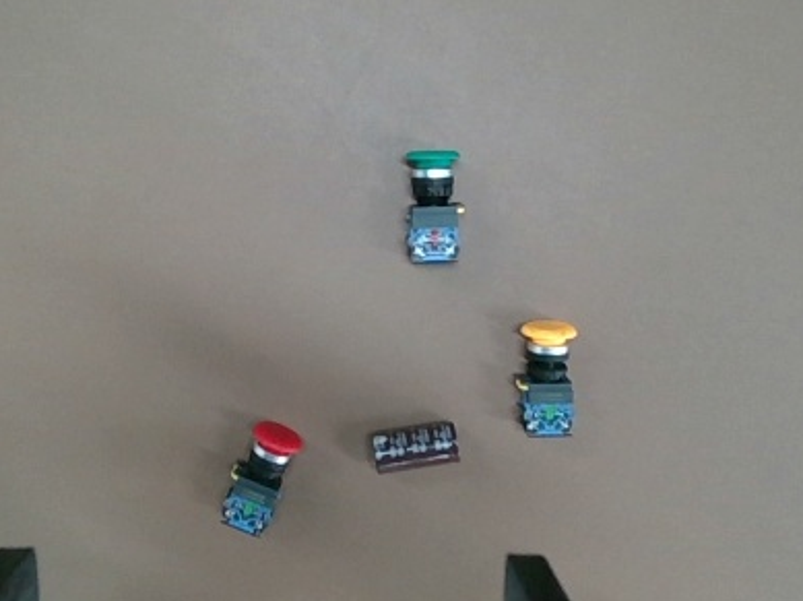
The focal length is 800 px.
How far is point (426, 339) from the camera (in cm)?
59.5
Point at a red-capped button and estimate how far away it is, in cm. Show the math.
Position in the image: (273, 436)
Endpoints: (254, 427), (300, 450)
Span in the image = sqrt((300 - 254)**2 + (450 - 427)**2) = 51 px
Real span ~ 3.8 cm
Depth = focal length * real span / span in the image = 800 * 3.8 / 51 = 59.6 cm
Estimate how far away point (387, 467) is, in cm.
58.3
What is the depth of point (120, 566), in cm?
62.2
